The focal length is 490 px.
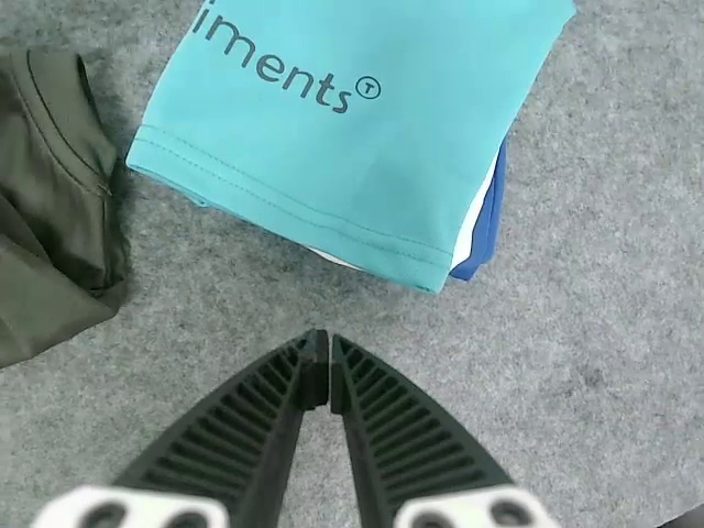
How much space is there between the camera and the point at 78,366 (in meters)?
0.231

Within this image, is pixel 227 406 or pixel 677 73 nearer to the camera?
pixel 227 406

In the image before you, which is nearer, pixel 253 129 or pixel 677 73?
pixel 253 129

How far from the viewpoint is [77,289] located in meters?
0.217

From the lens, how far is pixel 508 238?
297 millimetres

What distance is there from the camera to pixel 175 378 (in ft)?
0.792

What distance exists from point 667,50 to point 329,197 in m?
0.284

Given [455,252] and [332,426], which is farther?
[332,426]

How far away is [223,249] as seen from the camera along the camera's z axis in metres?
0.252

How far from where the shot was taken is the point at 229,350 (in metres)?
0.249

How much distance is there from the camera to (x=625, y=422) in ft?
1.015

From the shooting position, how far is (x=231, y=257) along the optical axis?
253 mm

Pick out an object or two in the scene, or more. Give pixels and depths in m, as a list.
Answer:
- folded teal shirt (363,122): 0.219 m

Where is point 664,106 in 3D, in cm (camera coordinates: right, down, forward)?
(20.5, -10.7, 33.7)

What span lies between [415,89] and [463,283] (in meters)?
0.115

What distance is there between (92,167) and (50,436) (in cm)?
12.3

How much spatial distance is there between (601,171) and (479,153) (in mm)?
146

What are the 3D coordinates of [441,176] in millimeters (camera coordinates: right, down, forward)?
(34, -38, 214)
